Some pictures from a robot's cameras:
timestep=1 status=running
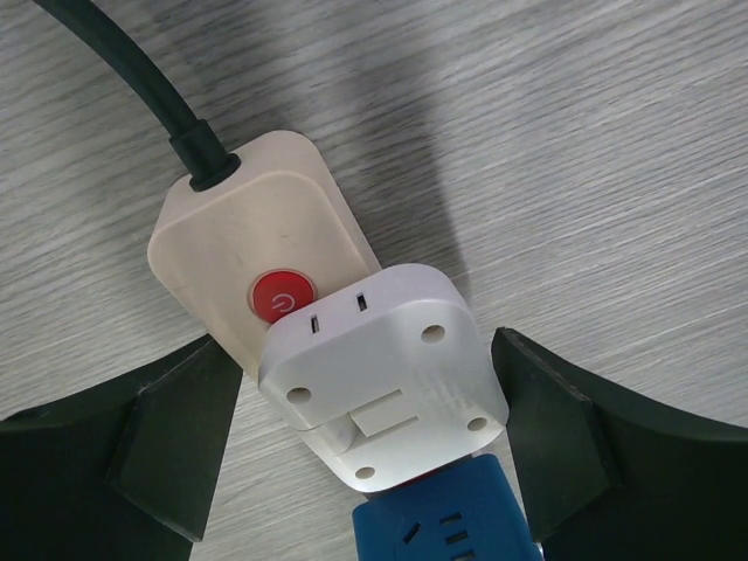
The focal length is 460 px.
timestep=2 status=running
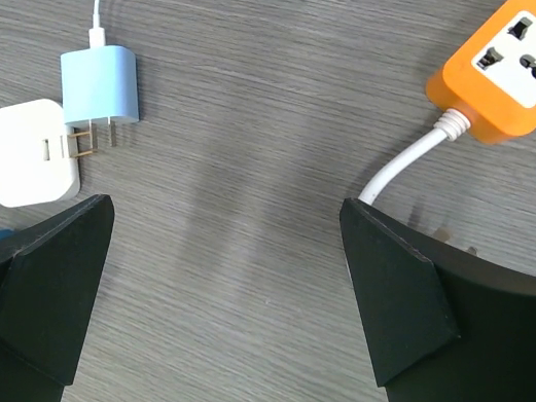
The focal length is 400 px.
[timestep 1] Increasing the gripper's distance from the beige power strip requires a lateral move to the right.
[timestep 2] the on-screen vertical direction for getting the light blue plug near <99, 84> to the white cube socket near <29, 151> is down
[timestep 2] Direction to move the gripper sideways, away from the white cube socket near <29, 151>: right.
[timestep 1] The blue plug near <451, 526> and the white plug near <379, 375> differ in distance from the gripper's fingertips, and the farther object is the blue plug.
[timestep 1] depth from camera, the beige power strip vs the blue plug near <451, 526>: closer
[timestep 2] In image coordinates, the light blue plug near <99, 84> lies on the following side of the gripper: left.
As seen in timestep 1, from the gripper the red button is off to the left.
